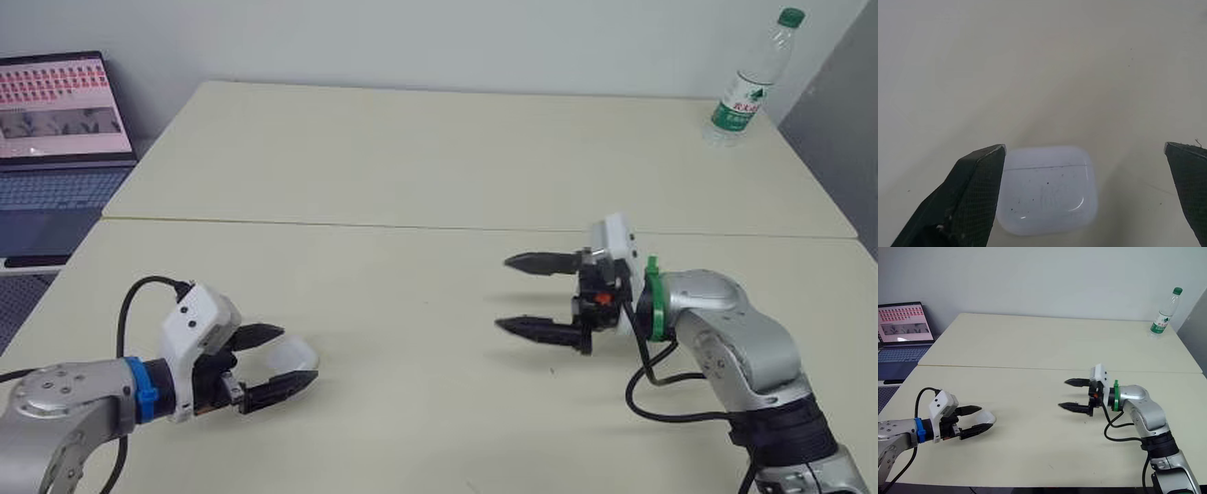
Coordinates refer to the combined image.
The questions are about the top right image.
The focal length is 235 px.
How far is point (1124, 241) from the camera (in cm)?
11.6
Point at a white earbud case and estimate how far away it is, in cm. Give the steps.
Pixel: (1047, 188)
Endpoints: (1043, 148), (1048, 233)
Span in the image = √((1048 − 1043)² + (233 − 148)²) = 85 px
Real span ≈ 4.6 cm
Distance = focal length × real span / span in the image = 235 × 4.6 / 85 = 12.7 cm
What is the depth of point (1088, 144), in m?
0.14
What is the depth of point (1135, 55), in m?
0.19
